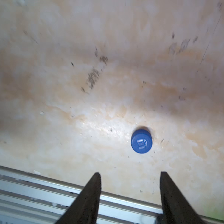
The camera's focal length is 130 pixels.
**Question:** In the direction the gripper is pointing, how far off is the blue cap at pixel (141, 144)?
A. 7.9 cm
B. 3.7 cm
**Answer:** A

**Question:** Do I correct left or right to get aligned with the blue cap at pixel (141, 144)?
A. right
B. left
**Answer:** A

